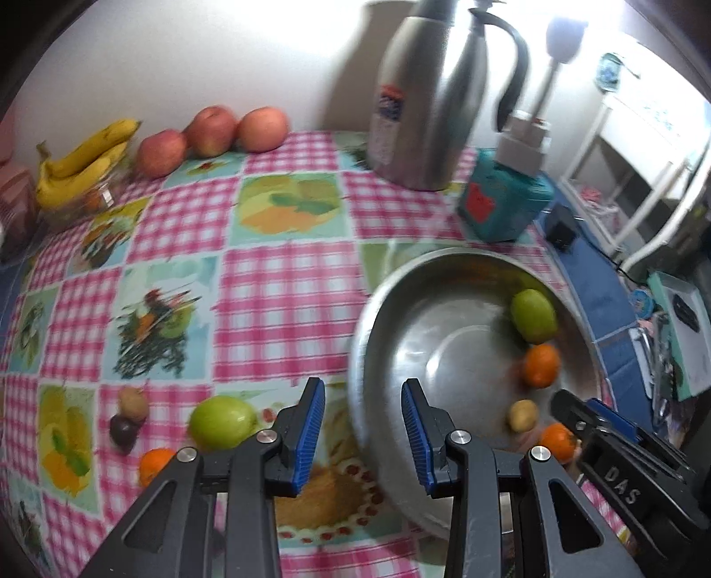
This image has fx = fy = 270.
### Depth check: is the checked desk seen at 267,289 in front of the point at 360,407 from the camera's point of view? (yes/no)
no

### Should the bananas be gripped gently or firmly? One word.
Gently

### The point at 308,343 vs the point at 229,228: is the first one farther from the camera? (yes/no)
no

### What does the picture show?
Black gripper jaws reach over a table with a pink checked, fruit-patterned cover, holding fruit, a large bowl and a tall silver jug.

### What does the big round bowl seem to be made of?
Shiny metal, likely stainless steel

